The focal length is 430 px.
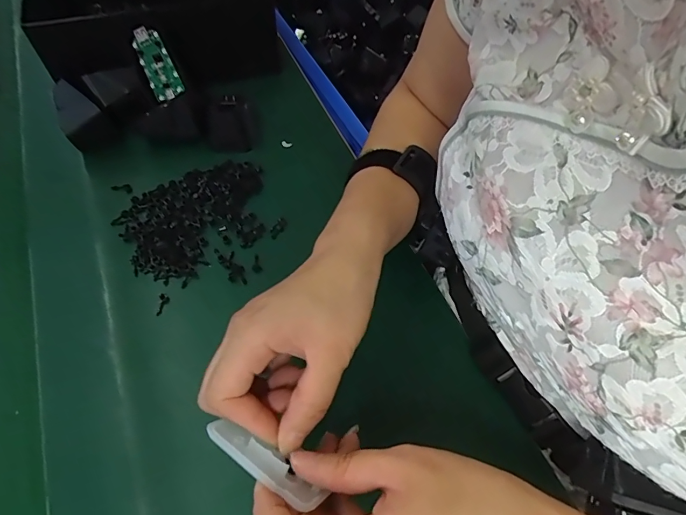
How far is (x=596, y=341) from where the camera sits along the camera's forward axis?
0.17 meters

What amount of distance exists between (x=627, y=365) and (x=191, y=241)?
1.037 ft

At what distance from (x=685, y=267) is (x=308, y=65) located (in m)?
0.42

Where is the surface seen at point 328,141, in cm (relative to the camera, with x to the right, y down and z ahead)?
(-1.4, -11.2, 42.0)

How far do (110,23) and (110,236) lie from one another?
19.9cm

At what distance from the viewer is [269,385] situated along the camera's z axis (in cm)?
24.9

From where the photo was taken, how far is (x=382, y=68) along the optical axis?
680mm

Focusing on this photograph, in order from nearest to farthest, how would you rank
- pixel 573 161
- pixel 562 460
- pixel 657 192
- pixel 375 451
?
pixel 657 192 < pixel 573 161 < pixel 375 451 < pixel 562 460

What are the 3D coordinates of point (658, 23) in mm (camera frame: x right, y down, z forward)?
(104, -77, 142)

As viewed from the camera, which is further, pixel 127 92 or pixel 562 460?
pixel 127 92

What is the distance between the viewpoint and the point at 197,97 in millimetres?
418

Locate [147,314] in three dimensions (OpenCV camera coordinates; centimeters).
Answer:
(-15.1, 4.4, 33.4)

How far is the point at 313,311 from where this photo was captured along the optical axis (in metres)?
0.22

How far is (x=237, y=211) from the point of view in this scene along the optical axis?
15.16 inches

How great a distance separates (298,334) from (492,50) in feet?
0.58

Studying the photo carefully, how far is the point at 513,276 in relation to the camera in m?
0.20

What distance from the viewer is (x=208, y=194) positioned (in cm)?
39.1

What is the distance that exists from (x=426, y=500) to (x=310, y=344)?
0.286 feet

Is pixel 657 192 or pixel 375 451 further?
pixel 375 451

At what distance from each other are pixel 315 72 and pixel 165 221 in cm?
24.5

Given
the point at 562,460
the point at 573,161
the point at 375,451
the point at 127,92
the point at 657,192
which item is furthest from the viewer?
the point at 127,92

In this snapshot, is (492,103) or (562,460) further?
(562,460)

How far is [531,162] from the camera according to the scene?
188mm
